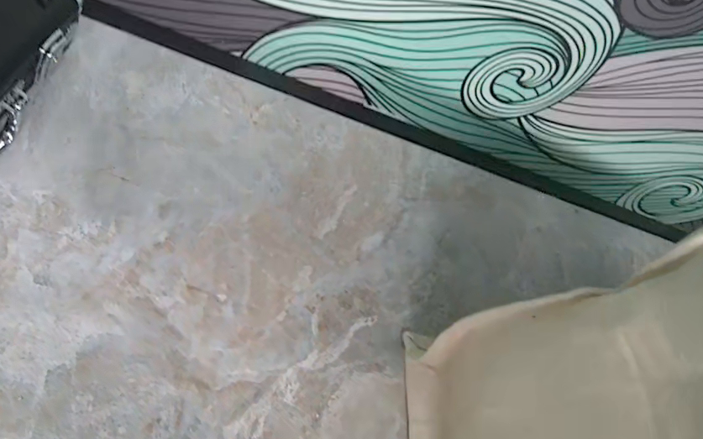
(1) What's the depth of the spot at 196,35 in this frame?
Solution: approx. 21.3 inches
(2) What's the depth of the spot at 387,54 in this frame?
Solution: approx. 23.6 inches
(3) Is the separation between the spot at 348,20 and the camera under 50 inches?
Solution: yep
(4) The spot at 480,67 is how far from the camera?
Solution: approx. 24.9 inches
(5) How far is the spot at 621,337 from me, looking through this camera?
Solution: approx. 14.6 inches
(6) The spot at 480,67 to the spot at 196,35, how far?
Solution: approx. 11.6 inches
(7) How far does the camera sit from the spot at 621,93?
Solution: approx. 27.0 inches
